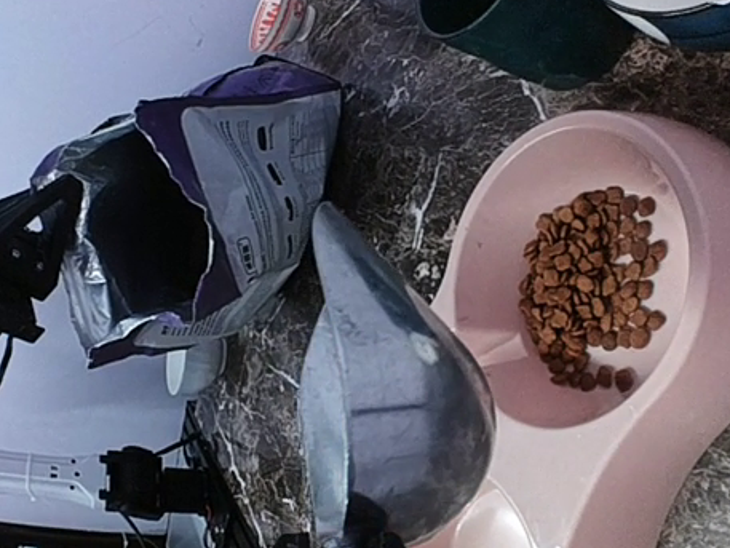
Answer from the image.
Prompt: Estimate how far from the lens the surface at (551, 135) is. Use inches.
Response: The range from the camera to the surface at (551, 135) is 8.8 inches.

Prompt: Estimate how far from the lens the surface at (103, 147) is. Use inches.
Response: The range from the camera to the surface at (103, 147) is 13.0 inches.

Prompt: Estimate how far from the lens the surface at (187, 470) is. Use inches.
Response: The range from the camera to the surface at (187, 470) is 26.3 inches.

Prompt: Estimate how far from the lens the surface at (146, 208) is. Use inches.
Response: The range from the camera to the surface at (146, 208) is 15.1 inches.

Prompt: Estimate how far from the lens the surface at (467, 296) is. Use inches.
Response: The range from the camera to the surface at (467, 296) is 10.3 inches.

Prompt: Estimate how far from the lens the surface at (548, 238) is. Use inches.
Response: The range from the camera to the surface at (548, 238) is 10.0 inches.

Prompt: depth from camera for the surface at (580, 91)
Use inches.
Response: The surface at (580, 91) is at a depth of 10.7 inches.

